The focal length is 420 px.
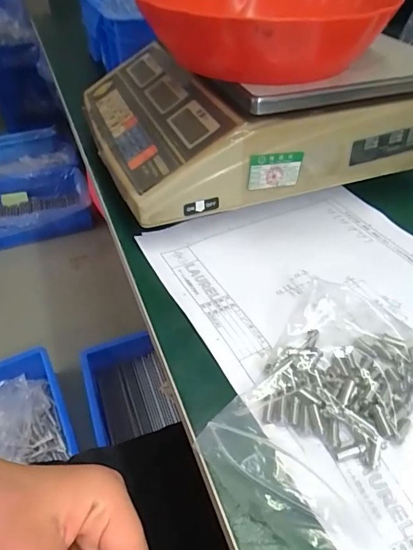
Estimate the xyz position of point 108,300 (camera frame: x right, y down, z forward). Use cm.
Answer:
(-30.7, 7.8, 130.9)

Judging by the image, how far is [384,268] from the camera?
329 mm

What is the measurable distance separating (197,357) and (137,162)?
0.174 m

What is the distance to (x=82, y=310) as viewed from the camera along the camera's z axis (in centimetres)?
132.5

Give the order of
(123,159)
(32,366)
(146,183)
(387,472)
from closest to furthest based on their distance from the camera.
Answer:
(387,472)
(146,183)
(123,159)
(32,366)

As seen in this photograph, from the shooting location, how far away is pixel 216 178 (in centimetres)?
32.4

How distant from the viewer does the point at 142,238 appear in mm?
349

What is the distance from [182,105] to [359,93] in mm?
147

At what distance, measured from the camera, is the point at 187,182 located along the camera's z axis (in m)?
0.320

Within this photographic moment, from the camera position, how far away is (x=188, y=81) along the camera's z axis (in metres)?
0.372

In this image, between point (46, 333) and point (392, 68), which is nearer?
point (392, 68)

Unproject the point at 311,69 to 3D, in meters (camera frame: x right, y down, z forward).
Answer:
(0.079, -0.154, 0.309)

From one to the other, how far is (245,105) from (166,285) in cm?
14.8

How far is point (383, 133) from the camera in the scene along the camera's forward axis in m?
0.355

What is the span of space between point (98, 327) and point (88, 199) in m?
0.429

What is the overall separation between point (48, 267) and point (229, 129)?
113.8 cm

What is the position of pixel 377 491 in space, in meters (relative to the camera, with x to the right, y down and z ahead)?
(0.086, 0.109, 0.207)

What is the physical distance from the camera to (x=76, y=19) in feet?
2.667

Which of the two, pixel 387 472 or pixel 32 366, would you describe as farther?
pixel 32 366

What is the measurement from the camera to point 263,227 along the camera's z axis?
365 millimetres

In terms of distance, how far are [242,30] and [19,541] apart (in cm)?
30.1

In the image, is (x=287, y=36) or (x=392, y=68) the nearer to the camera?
(x=287, y=36)

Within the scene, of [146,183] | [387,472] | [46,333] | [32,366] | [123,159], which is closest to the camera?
[387,472]
